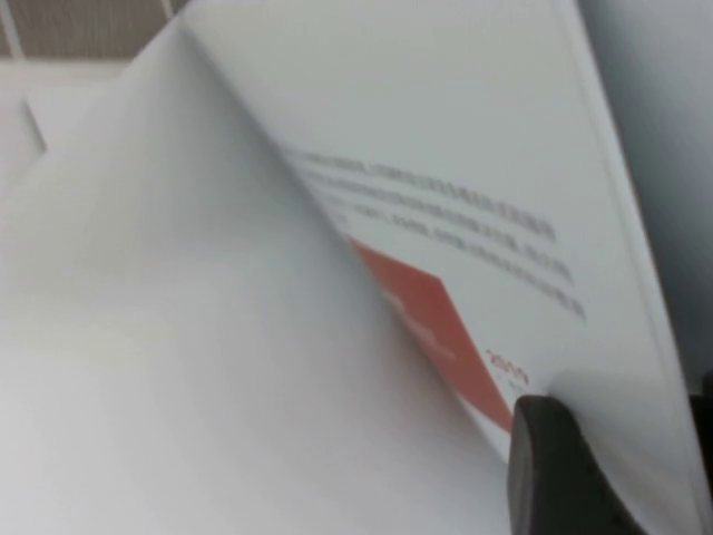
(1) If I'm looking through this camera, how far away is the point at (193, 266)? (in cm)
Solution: 17.3 cm.
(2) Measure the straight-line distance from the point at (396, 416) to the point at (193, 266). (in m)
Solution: 0.069 m.
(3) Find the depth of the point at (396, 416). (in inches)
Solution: 7.3 in.
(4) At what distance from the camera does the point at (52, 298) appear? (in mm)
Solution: 153 mm.
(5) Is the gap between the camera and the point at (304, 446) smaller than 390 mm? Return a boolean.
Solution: True
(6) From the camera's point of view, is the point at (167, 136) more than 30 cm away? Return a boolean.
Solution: False
